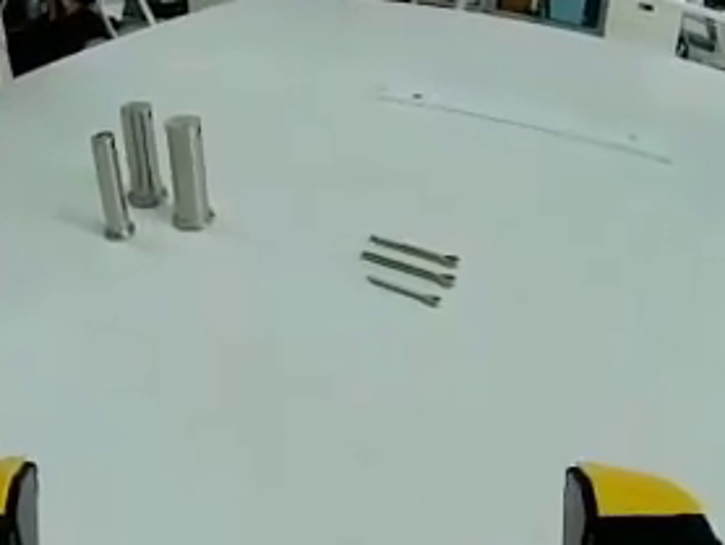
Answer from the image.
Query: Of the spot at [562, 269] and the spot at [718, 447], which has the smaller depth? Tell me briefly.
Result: The spot at [718, 447], I think.
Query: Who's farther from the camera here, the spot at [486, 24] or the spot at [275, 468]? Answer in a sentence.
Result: The spot at [486, 24] is the farther one.
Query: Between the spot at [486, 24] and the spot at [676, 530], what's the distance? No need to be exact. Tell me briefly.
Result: Somewhere around 0.95 m.
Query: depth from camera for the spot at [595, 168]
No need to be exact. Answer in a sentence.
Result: I'd estimate 0.42 m.
